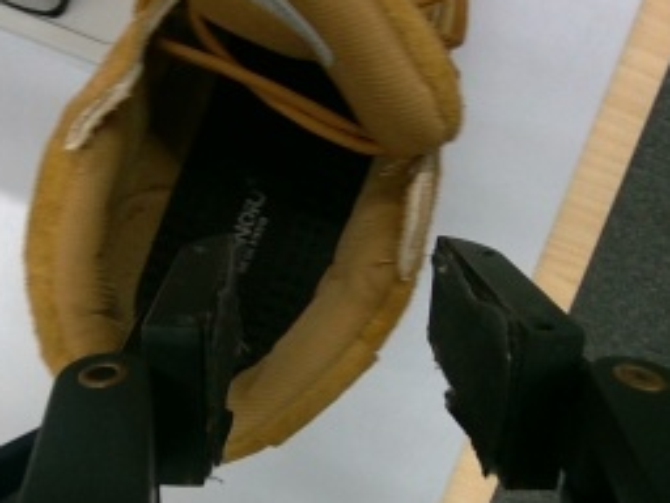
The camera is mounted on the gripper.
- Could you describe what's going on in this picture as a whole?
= A robot gripper with dark jaws is positioned over a tan shoe or boot, with one jaw over its opening and the other outside its rim. The shoe has a black insole with pale lettering and an orange-brown lace, and it sits on a white surface with a light wood-coloured edge. Beyond that edge is a dark grey area that looks like carpet.
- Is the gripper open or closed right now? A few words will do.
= It's open.
- Give an estimate of the distance between the boot @ (98, 244) and the surface at (354, 457). In millimeters, please. Number only.
= 201
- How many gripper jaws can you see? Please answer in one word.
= Two
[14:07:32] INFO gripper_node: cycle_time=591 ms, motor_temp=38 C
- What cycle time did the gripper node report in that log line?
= The log reports a cycle time of 591 ms.
